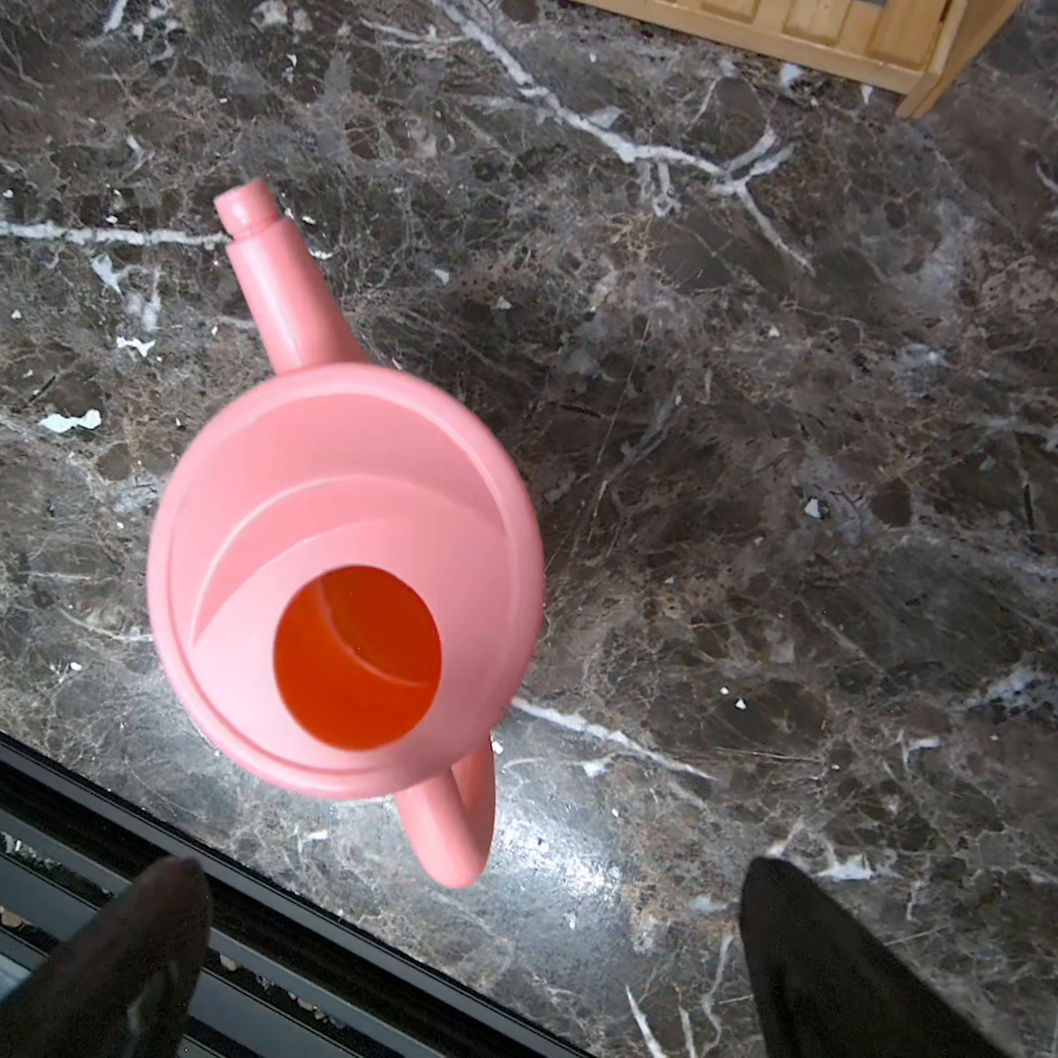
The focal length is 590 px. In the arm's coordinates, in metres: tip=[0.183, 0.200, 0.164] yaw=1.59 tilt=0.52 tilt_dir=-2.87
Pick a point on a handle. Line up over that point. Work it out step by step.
Handle: at (299, 317)
Spot straight below the gripper: (520, 686)
Offset right in the picture ≈ -0.054 m
Offset up in the picture ≈ 0.109 m
Picture right, in the arm's axes = (cos(yaw), sin(yaw)) = (cos(1.59), sin(1.59)) = (-0.019, 1.000)
Picture up, in the arm's axes = (-sin(yaw), cos(yaw)) = (-1.000, -0.019)
Move = offset right × picture right + offset up × picture up = -0.054 × (-0.019, 1.000) + 0.109 × (-1.000, -0.019) = (-0.108, -0.056) m
Target = tip + move = (0.183, 0.200) + (-0.108, -0.056) = (0.075, 0.144) m
Length of the move = √((-0.108)² + (-0.056)²) = 0.122 m
Already lined up (within 0.02 m)? 0.122 ≥ 0.02, so no
